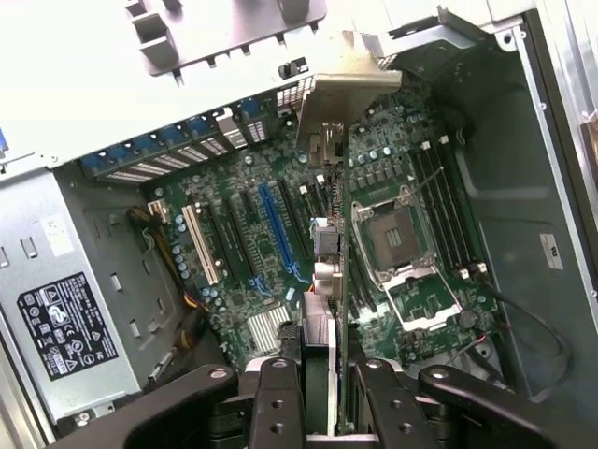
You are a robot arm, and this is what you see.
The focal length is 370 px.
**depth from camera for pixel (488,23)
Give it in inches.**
9.7 inches

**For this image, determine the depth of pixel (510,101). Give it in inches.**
11.0 inches

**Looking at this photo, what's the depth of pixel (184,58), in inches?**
15.6 inches

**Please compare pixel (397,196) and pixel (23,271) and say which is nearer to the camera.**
pixel (23,271)

